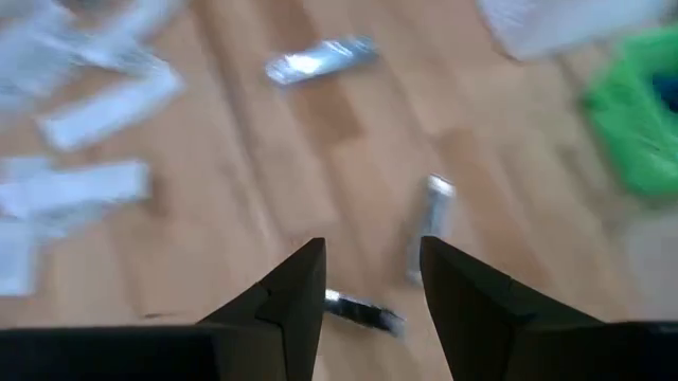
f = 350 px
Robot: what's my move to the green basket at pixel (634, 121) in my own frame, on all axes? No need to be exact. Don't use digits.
right by nineteen centimetres, up by two centimetres, forward by fourteen centimetres

